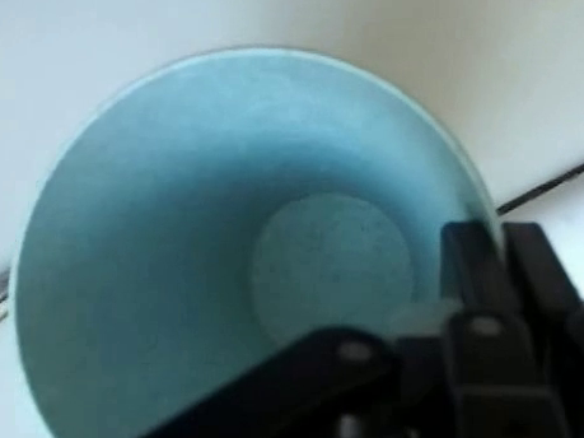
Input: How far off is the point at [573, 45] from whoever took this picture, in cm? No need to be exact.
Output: I'd estimate 33 centimeters.
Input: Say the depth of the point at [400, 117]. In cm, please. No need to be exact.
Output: Maybe 17 centimeters.
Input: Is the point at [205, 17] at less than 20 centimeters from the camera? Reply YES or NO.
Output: NO
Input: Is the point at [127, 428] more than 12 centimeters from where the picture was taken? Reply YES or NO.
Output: YES
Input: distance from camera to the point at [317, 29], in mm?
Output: About 306 millimeters.
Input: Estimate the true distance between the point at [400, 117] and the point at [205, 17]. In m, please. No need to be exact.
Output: ~0.14 meters
